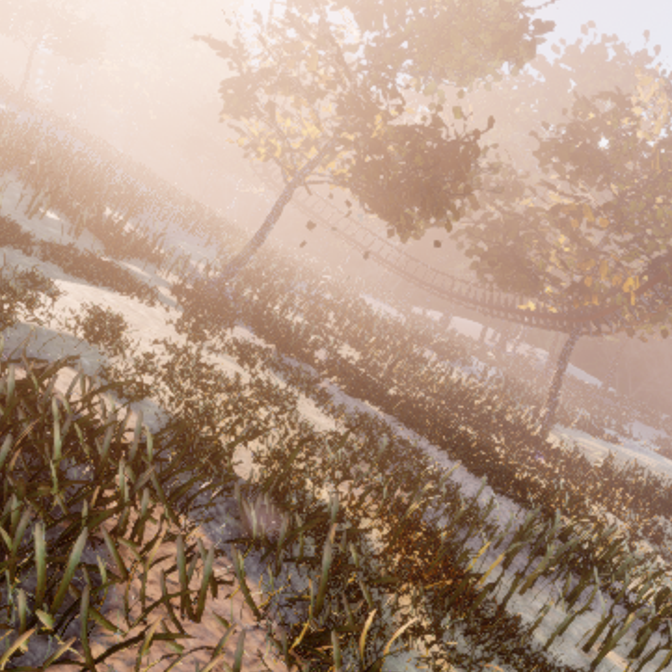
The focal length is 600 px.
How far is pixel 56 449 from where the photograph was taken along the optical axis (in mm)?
5973

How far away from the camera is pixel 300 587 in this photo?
716 centimetres

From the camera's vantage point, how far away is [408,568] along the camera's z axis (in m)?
8.92

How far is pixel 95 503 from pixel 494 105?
69.4m

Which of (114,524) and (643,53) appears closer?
(114,524)

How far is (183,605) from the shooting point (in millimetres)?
5375

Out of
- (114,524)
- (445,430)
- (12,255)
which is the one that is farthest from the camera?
(445,430)

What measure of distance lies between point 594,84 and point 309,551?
82785 mm

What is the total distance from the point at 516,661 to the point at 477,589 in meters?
1.16

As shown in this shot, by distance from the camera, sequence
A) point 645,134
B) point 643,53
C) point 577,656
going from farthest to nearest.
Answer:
1. point 643,53
2. point 645,134
3. point 577,656

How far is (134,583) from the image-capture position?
552 cm

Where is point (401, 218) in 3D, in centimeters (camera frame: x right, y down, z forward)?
(247, -480, 2566)

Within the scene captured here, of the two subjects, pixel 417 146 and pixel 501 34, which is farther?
pixel 501 34

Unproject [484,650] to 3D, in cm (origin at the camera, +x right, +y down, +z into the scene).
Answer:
(190, 418, 806)

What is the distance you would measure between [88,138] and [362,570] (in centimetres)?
4621

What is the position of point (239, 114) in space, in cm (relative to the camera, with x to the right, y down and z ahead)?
(-411, -897, 2436)

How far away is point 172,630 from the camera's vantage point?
17.1 ft

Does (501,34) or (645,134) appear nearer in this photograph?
(501,34)

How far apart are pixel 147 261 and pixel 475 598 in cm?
1463

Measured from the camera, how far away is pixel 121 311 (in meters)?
14.6

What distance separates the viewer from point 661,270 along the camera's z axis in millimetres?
32356

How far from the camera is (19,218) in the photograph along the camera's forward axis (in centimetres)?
1684

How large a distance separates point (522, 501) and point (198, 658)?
14.0 m
